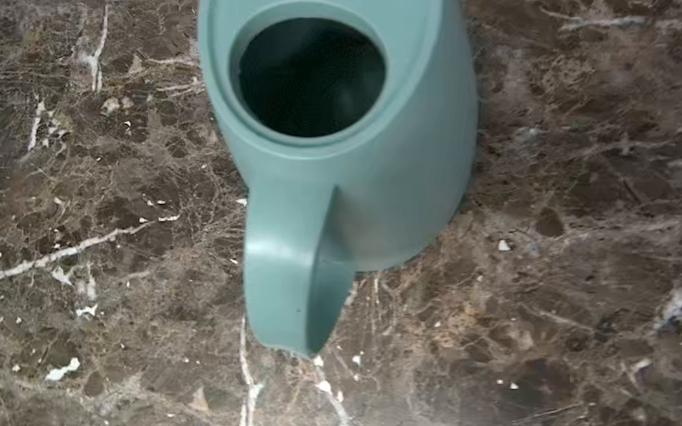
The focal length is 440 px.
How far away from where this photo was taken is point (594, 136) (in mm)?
280

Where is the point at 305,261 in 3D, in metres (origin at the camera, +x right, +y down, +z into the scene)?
(-0.012, 0.015, 0.144)

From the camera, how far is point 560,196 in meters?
0.279

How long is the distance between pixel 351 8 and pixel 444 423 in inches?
9.18

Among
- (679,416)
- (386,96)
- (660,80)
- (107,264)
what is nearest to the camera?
(386,96)

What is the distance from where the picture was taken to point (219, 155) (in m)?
0.317

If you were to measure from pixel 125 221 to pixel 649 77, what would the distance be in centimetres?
36.7

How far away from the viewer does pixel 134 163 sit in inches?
12.87

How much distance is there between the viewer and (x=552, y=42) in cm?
29.1

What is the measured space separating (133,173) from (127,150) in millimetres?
19

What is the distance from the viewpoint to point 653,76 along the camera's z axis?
28.0cm

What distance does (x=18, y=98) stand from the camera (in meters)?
0.352

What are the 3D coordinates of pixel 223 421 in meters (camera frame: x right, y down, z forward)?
(-0.081, 0.133, 0.293)

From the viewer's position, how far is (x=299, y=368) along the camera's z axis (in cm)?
28.9

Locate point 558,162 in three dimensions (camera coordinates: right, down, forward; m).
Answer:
(0.135, -0.029, 0.281)

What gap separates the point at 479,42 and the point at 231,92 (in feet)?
0.701

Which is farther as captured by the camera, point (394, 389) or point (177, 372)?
point (177, 372)

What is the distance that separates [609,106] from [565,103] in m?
0.025

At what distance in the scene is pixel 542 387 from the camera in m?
0.268

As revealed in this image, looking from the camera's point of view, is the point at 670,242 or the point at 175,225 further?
the point at 175,225

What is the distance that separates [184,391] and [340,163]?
234 millimetres

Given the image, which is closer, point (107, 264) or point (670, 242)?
point (670, 242)

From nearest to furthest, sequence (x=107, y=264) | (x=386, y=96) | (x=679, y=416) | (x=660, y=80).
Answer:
(x=386, y=96)
(x=679, y=416)
(x=660, y=80)
(x=107, y=264)
